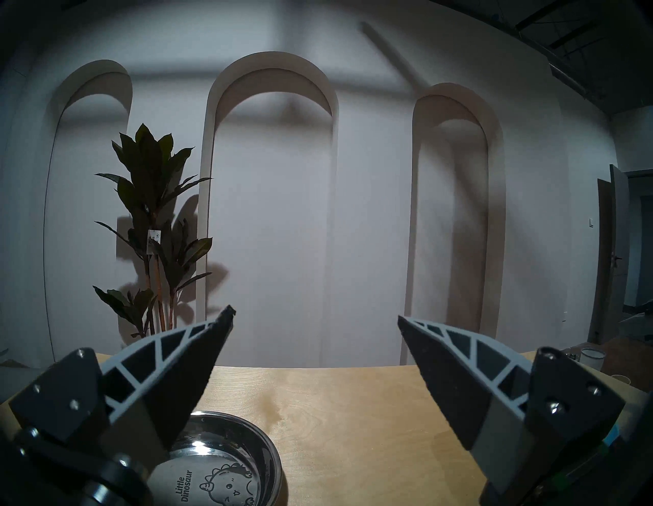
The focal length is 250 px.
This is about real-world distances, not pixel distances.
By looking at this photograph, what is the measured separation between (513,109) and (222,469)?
2.60 meters

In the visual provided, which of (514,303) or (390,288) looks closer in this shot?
(390,288)

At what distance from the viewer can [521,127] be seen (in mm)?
1704

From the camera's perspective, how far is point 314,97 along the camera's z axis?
1629mm

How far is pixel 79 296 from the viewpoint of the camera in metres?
1.44

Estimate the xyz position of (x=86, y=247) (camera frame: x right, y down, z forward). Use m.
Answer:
(-1.604, -0.029, 1.437)

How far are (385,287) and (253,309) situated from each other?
2.888 ft

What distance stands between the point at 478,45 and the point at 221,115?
208.8cm

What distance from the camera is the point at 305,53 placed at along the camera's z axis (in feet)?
4.67

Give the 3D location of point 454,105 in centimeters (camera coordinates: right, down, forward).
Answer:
(105.6, -116.5, 179.9)

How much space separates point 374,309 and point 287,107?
1452 mm

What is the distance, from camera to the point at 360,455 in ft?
0.94

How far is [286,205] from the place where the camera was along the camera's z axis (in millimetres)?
1631

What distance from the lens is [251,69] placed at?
59.58 inches

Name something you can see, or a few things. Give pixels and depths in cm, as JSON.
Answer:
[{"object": "dish", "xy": [225, 458], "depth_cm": 26.4}]

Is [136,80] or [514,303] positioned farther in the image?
[514,303]

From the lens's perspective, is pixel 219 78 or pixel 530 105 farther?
pixel 530 105

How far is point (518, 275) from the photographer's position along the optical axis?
1720 millimetres
